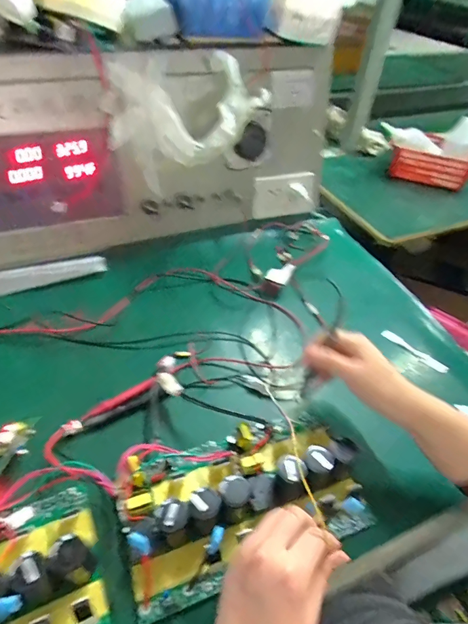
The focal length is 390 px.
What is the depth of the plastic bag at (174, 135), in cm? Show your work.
Endpoints: (106, 110), (270, 109)
Actual size ≈ 24.4 cm
Apparent size = √((270 − 106)² + (110 − 109)²) = 164 px
Distance = focal length × actual size ÷ apparent size = 390 × 24.4 ÷ 164 = 58.0 cm
